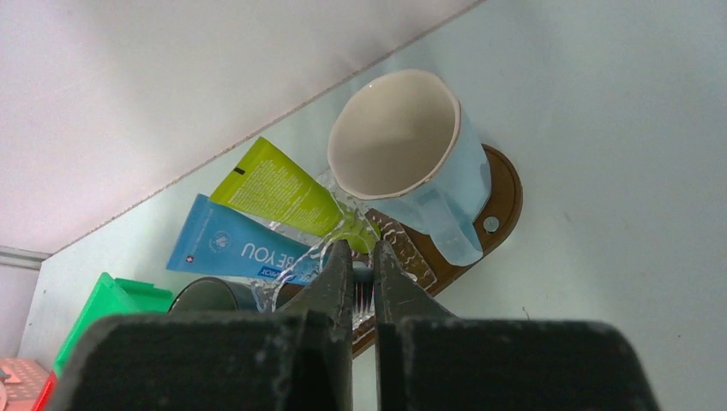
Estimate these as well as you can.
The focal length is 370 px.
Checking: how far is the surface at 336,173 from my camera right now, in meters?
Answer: 0.217 meters.
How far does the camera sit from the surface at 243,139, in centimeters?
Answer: 53.7 centimeters.
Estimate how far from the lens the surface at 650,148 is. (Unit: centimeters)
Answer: 25.7 centimeters.
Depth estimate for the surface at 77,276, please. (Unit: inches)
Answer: 25.6 inches.
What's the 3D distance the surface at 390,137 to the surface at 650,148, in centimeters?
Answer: 18.5 centimeters.
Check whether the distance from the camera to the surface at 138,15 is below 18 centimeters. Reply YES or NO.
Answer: NO.
